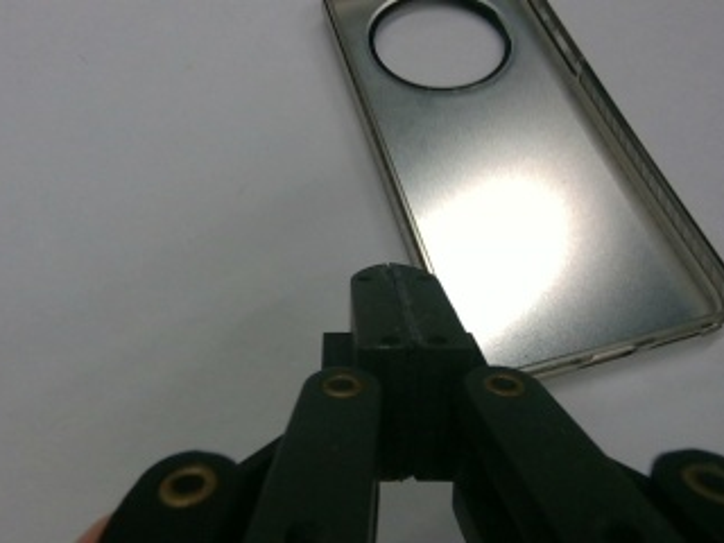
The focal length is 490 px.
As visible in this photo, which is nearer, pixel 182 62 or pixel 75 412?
pixel 75 412

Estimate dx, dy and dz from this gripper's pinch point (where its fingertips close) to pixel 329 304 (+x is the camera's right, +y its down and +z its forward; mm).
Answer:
(-16, 2, 30)

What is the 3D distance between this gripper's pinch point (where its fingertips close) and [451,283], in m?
0.04

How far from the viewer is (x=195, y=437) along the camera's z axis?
12.5 cm

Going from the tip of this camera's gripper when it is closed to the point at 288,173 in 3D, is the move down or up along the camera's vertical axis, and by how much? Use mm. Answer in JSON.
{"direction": "up", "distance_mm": 41}

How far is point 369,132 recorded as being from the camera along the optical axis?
175 mm

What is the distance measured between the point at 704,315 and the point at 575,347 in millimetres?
39

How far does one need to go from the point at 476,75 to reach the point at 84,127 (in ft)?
0.48

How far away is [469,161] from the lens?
0.551 ft

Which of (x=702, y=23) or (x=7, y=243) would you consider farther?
(x=702, y=23)

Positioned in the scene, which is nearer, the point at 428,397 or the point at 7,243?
the point at 428,397

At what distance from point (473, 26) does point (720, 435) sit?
0.17 meters

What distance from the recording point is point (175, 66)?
0.634ft

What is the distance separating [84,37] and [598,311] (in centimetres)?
22.3

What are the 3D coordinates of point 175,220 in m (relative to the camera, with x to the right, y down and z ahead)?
(-0.061, -0.017, 0.158)

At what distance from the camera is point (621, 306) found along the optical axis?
0.466 ft

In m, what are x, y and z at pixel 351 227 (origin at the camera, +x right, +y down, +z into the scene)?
(-0.003, -0.014, 0.156)

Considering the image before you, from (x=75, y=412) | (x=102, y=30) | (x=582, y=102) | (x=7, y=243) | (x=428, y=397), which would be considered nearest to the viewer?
(x=428, y=397)

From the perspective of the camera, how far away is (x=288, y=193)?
16.3 centimetres

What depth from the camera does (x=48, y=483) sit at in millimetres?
120

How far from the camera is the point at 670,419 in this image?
127mm

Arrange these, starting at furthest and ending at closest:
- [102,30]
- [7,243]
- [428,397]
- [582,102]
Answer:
[102,30] → [582,102] → [7,243] → [428,397]

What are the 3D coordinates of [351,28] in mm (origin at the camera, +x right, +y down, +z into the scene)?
(-4, -99, 199)

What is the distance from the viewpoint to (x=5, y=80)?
19.0cm

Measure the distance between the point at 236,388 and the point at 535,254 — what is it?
9.6 cm

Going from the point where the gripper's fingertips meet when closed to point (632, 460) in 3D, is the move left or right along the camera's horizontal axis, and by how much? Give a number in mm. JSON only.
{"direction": "right", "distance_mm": 59}

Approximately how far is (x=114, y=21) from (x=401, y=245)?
0.539ft
